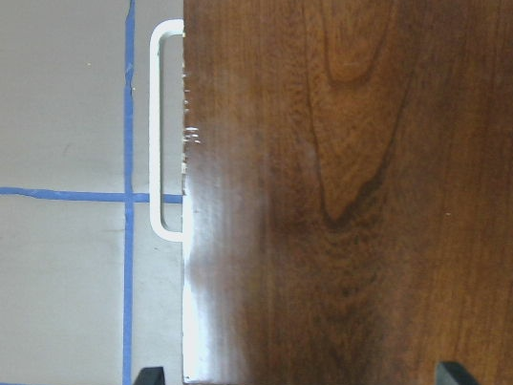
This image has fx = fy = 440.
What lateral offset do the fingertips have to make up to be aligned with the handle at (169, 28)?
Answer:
left by 8.3cm
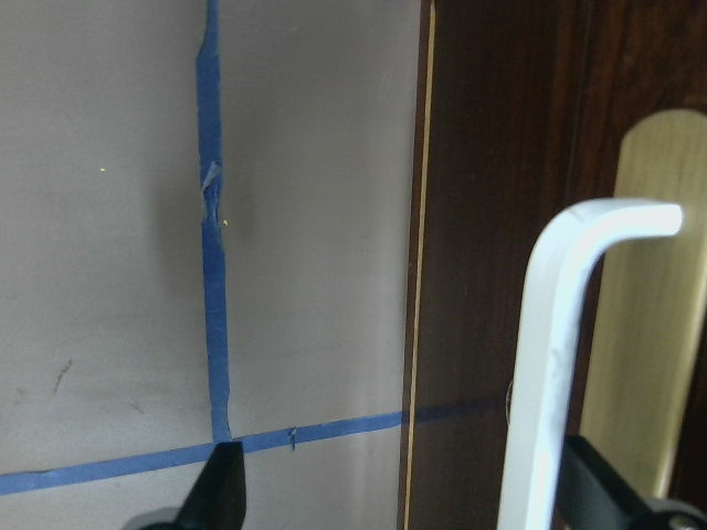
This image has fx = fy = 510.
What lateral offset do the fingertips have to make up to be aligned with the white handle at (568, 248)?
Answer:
right by 3.5cm
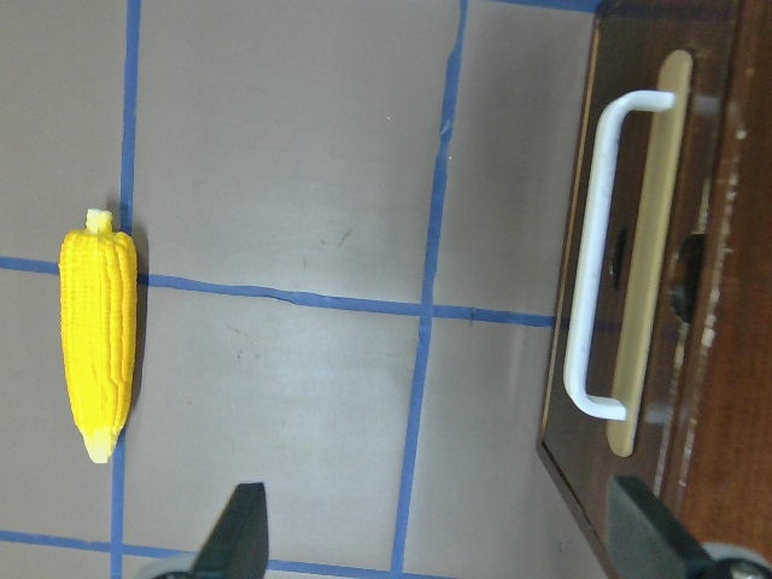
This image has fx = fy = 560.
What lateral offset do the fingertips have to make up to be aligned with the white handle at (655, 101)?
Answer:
right by 11.3cm
